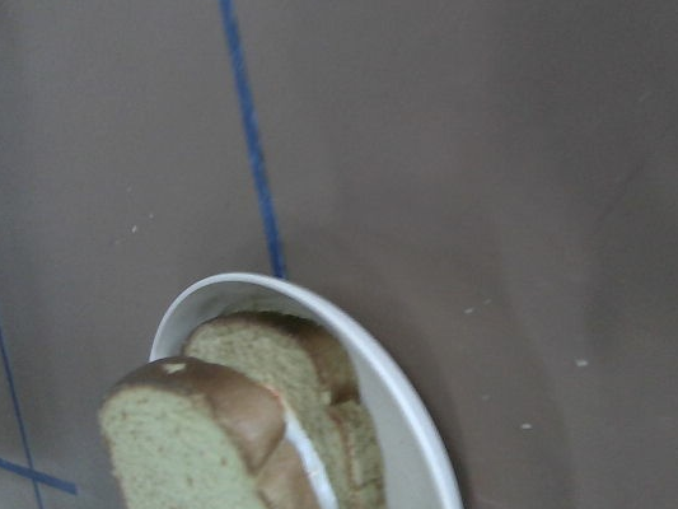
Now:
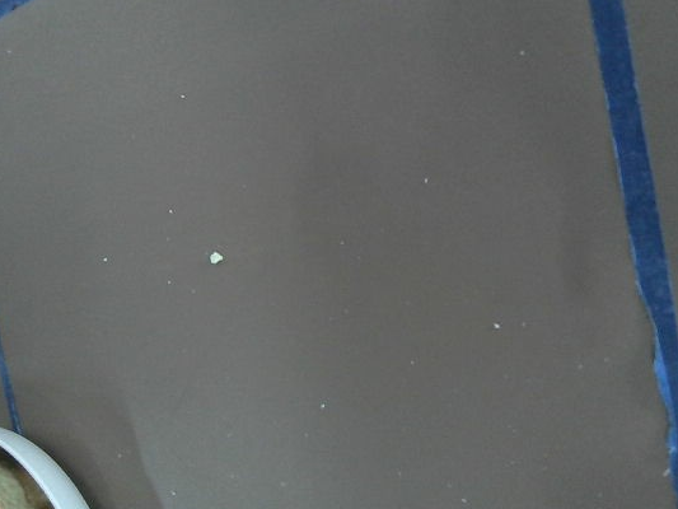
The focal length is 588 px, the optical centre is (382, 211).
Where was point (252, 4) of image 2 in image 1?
out of view
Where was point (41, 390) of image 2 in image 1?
[329, 227]
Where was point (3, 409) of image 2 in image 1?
[264, 265]
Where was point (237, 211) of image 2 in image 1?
out of view
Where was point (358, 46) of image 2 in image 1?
out of view
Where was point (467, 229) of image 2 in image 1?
out of view
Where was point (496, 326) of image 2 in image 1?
out of view
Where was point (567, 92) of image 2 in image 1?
out of view
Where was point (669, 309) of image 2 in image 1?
out of view
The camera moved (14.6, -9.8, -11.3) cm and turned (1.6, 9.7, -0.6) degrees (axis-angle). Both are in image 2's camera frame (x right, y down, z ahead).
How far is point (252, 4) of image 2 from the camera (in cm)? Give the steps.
Match in image 1: out of view, so can't triangulate
Depth ≈ 25.3 cm
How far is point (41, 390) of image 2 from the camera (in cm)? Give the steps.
Match in image 1: (329, 227)
Lens distortion: small
Without the rotation = (329, 227) rotated by (-1.6, -9.7, 0.6) degrees = (226, 243)
Shift in x = 226 - 41 = 185 px
Pixels from centre = 226 - 382 = -156 px
Depth = (focal length · move right - pixels from centre · move ahead) / shift = (588 · 14.6 - (-156) · (-11.3)) / 185 = (8584.8 - 1762.8) / 185 = 6822 / 185 = 36.9 cm
